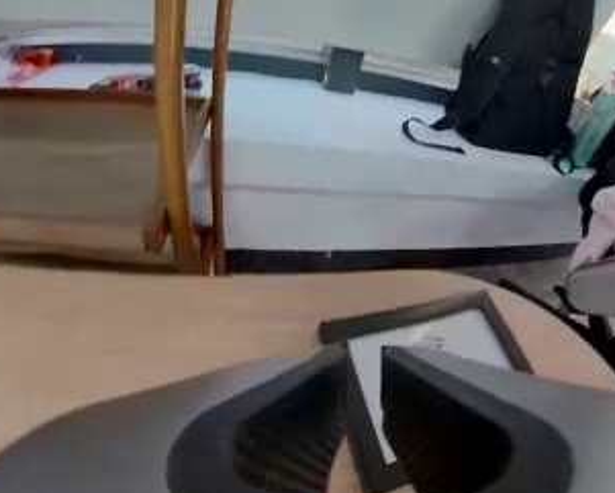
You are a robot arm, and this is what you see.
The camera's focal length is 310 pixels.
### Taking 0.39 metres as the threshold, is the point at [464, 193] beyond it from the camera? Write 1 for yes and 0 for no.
1

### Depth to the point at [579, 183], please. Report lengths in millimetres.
648 millimetres

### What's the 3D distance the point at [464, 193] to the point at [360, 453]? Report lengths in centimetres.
62.6 centimetres

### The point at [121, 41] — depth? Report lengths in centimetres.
60.1 centimetres

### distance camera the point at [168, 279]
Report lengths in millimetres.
242 millimetres

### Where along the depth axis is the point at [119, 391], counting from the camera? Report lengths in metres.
0.185 metres

